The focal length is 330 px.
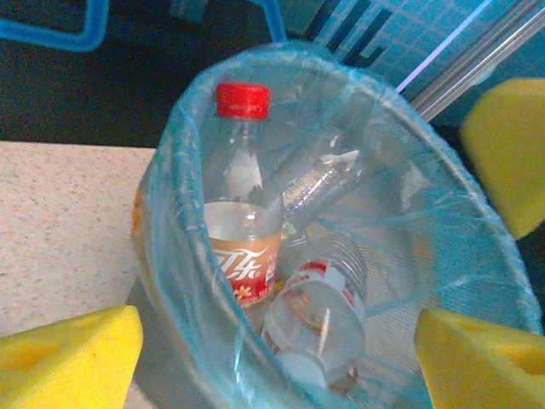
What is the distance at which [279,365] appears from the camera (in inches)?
4.73

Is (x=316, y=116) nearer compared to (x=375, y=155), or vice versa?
(x=316, y=116)

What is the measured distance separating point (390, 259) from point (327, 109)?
150 millimetres

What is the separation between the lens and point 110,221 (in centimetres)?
40.3

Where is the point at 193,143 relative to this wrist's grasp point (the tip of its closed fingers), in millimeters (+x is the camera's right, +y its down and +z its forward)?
(-37, -61, 56)

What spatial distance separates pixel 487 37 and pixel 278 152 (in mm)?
454

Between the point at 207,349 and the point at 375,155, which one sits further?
the point at 375,155

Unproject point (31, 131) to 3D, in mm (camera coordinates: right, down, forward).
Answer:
(-286, -86, 390)

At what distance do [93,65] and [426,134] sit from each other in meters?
0.34

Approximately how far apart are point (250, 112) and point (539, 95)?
12.9 centimetres

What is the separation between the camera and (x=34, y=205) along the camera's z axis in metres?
0.37

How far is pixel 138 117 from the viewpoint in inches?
16.93

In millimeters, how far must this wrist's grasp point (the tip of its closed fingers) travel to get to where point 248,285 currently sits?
108

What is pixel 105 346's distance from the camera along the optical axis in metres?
0.08

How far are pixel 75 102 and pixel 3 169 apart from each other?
11.0cm

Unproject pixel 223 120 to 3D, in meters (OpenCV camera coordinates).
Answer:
(-0.027, -0.046, 0.183)

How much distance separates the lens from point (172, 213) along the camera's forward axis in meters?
0.14

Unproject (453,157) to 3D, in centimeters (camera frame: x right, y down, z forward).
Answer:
(16.0, -4.1, 29.0)

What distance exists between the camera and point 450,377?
0.08 metres

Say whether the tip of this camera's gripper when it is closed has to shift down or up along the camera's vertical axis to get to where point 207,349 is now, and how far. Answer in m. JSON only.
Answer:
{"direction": "down", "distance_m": 0.029}

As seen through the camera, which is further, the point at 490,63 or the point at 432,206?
the point at 490,63

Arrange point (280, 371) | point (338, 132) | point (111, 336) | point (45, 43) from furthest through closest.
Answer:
point (45, 43), point (338, 132), point (280, 371), point (111, 336)

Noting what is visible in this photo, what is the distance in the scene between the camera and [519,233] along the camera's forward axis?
7.6cm

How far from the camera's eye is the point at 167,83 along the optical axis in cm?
40.0

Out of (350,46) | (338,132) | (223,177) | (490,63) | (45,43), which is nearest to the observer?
(223,177)

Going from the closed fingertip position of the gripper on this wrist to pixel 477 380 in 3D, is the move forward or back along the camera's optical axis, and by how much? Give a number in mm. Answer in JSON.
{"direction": "back", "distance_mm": 27}

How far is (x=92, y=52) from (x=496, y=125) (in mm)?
372
